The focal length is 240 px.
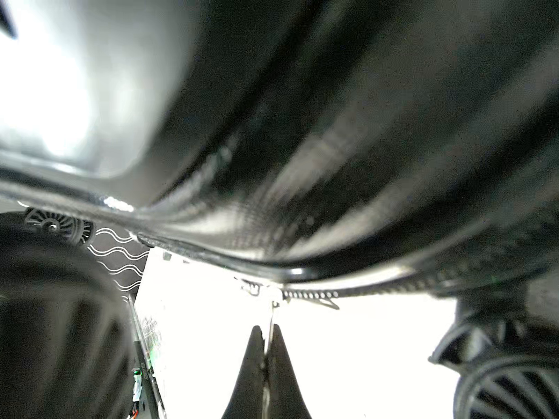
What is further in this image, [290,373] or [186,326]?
[186,326]

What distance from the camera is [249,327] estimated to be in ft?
0.787

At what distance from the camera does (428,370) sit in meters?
0.124

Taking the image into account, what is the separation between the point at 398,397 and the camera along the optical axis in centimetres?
13.1

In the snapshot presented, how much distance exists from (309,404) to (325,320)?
0.055 meters

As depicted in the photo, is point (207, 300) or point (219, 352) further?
point (207, 300)

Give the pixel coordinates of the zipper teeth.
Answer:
(309,294)

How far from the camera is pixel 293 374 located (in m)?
0.070

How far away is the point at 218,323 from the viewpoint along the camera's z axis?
0.284 meters

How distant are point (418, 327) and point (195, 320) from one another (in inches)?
11.50

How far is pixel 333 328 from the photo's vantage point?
6.71 inches

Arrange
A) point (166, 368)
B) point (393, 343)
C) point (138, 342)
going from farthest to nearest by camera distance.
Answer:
point (138, 342) → point (166, 368) → point (393, 343)

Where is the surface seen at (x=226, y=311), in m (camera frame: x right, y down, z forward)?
(-0.063, 0.113, 0.277)

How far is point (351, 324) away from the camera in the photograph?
6.32 inches

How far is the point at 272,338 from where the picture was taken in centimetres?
8.4

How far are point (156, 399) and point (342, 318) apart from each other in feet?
1.201

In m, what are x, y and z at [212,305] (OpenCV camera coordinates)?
(-0.088, 0.117, 0.305)

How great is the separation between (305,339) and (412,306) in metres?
0.087
